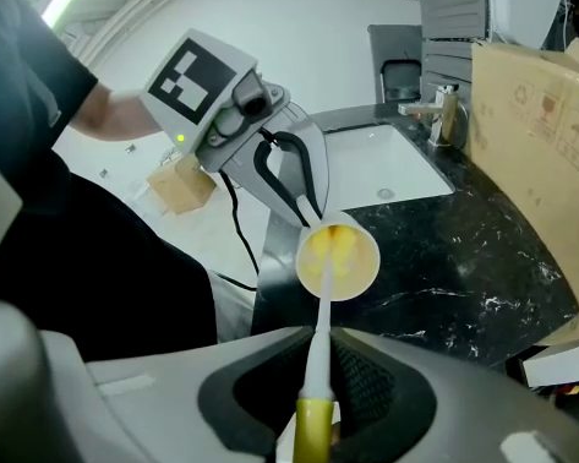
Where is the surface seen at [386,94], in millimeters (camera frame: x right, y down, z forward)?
(1047, -1603, 1659)

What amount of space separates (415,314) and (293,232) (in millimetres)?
233

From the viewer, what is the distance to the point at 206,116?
0.129 m

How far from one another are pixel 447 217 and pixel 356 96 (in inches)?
89.69

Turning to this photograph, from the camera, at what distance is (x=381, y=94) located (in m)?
1.671

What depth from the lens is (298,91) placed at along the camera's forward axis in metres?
1.896

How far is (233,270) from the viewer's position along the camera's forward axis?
1.416 meters

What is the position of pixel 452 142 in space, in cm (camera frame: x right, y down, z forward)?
(43.1, -25.2, 35.5)

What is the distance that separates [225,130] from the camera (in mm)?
149

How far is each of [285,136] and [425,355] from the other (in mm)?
184

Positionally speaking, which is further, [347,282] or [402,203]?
[402,203]

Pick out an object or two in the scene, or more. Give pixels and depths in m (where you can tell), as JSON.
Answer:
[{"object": "cream cylindrical cup", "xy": [339, 260]}, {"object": "thin white-stemmed brush", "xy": [318, 338], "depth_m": 0.099}, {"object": "black marbled counter", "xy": [454, 256], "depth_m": 0.197}]

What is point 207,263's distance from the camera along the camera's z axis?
61.27 inches

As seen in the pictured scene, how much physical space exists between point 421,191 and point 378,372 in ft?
1.190

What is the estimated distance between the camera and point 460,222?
0.224 m

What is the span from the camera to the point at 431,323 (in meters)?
0.161

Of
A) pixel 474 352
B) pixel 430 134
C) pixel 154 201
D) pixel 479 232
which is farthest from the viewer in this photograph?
pixel 154 201

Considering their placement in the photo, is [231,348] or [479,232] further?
[479,232]
